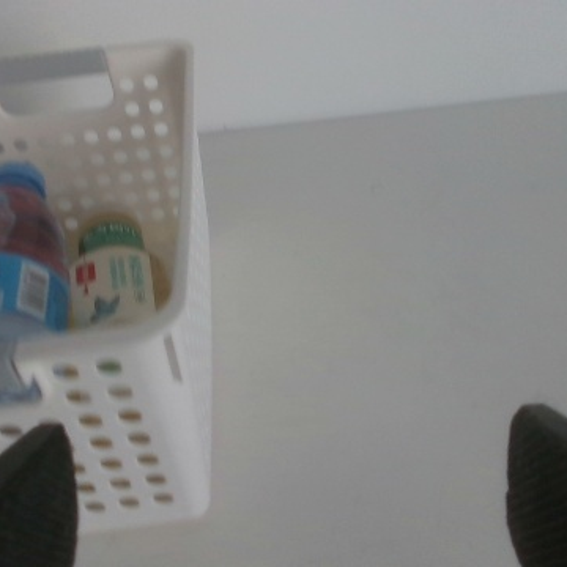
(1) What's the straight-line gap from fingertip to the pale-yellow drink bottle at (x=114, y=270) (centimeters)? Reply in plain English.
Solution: Measured from the fingertips, the pale-yellow drink bottle at (x=114, y=270) is 28.8 centimetres away.
